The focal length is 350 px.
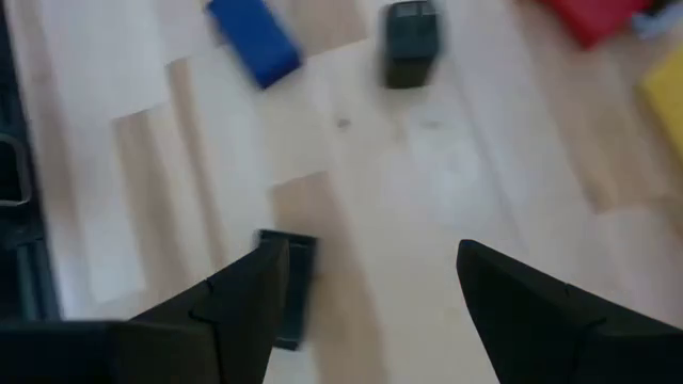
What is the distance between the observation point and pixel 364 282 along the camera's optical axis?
198 mm

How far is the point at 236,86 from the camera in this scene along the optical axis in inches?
8.53

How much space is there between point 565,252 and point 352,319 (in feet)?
0.41

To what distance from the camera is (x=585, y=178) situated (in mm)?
198

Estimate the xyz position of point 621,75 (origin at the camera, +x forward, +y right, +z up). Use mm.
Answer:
(204, 165, 71)

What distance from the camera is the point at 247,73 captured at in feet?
0.69

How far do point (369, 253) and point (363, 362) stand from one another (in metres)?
0.06

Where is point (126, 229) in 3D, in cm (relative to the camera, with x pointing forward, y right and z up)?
(20.9, -13.1, -2.2)

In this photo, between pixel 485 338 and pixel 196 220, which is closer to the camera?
pixel 485 338

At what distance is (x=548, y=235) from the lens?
0.20m

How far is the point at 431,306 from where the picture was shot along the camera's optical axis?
0.19 meters

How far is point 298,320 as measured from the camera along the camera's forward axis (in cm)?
18.1

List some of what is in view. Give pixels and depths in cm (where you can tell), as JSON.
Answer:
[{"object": "blue flat block", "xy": [254, 40], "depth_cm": 20.2}, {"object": "black cube", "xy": [411, 40], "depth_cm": 17.3}, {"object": "black flat block", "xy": [291, 289]}]

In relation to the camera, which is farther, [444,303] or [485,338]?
[444,303]

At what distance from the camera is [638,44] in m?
0.20

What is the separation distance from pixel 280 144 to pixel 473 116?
4.60 inches

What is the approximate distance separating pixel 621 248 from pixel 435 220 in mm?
104
